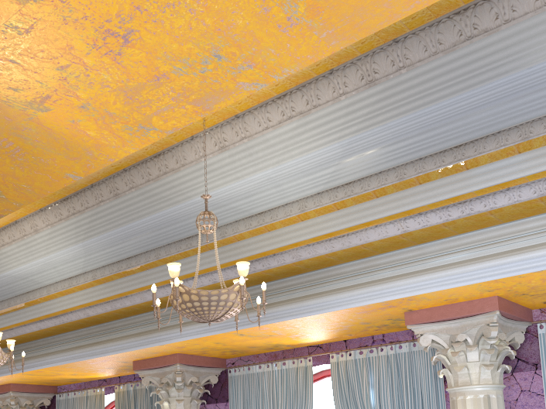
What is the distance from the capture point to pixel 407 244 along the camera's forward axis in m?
6.92

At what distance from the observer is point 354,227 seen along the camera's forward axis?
6.65 metres

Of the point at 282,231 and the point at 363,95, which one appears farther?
the point at 282,231

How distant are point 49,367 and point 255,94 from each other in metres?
6.48

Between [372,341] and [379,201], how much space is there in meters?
3.00

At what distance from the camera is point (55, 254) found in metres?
8.80

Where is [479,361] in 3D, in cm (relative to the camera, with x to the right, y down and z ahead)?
(222, 166, 701)

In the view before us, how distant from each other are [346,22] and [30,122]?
1.45 meters

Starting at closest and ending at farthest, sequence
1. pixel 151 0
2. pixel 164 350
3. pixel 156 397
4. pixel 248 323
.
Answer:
pixel 151 0
pixel 248 323
pixel 164 350
pixel 156 397

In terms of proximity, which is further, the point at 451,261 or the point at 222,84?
the point at 451,261

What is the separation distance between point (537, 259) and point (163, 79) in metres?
4.28

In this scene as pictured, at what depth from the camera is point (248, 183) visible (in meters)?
6.95

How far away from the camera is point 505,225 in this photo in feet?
21.2

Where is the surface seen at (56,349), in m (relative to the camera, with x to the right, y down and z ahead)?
(-3.51, 2.31, 10.40)

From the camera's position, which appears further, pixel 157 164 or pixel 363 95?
pixel 157 164

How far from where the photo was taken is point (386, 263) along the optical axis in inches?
283

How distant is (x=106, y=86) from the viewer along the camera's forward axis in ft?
9.25

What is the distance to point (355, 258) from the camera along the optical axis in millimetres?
7305

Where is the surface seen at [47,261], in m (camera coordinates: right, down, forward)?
(-3.10, 0.77, 9.07)

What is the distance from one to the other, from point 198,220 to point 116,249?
2996 millimetres

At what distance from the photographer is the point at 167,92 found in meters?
2.89

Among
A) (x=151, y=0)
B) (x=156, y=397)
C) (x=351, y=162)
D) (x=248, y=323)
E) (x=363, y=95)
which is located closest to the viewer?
(x=151, y=0)

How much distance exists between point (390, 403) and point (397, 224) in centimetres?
291
